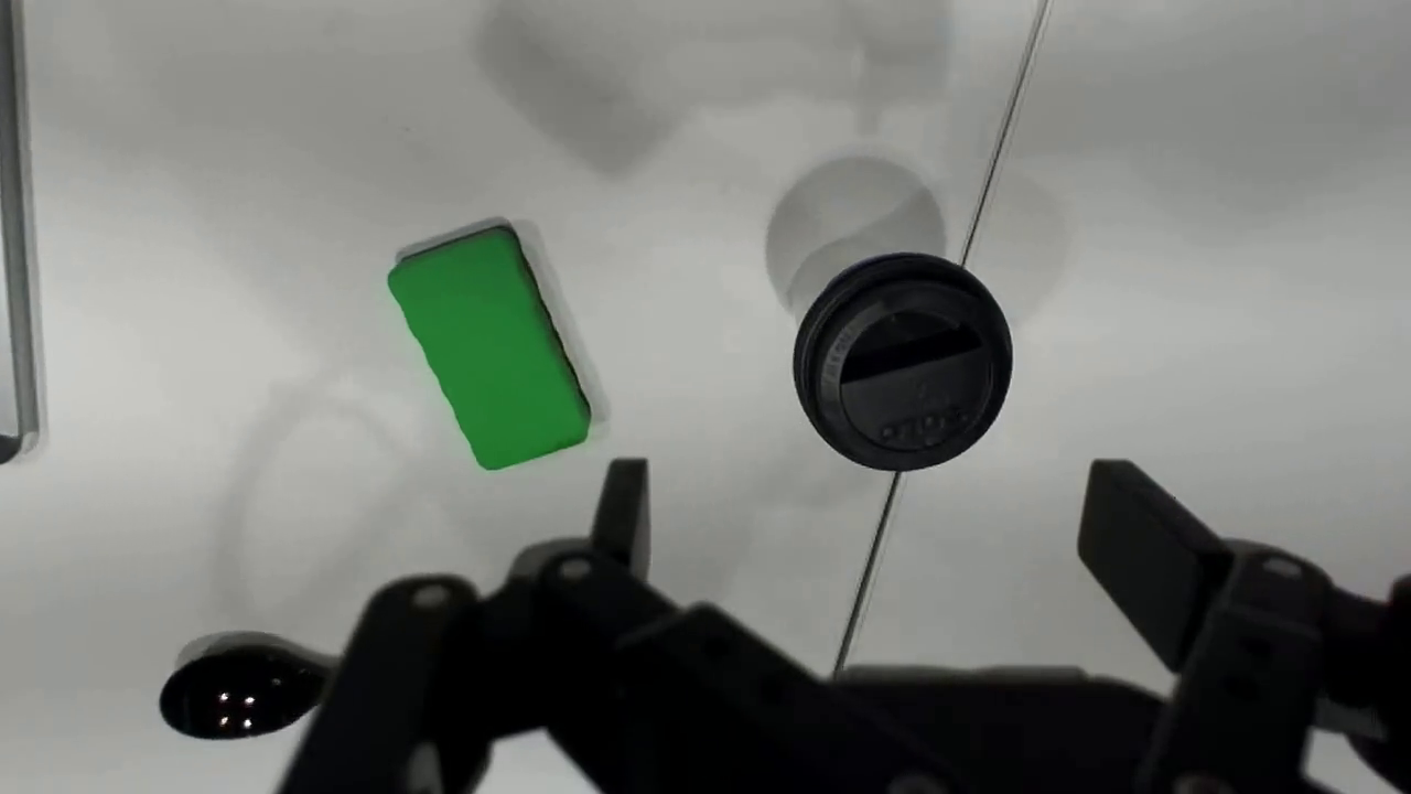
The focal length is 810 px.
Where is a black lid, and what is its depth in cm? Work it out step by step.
Location: (904, 351)
Opposite edges: (794, 362), (1011, 362)
Apparent size = 1011 − 794 = 217 px
Physical size ≈ 7.5 cm
Distance = focal length × physical size / apparent size = 810 × 7.5 / 217 = 28.0 cm
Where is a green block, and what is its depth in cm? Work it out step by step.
Location: (463, 285)
Opposite edges: (445, 242), (535, 456)
Apparent size = √((535 − 445)² + (456 − 242)²) = 232 px
Physical size ≈ 10.5 cm
Distance = focal length × physical size / apparent size = 810 × 10.5 / 232 = 36.7 cm
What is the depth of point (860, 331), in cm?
27.1
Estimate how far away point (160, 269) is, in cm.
35.1
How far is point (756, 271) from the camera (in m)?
0.374
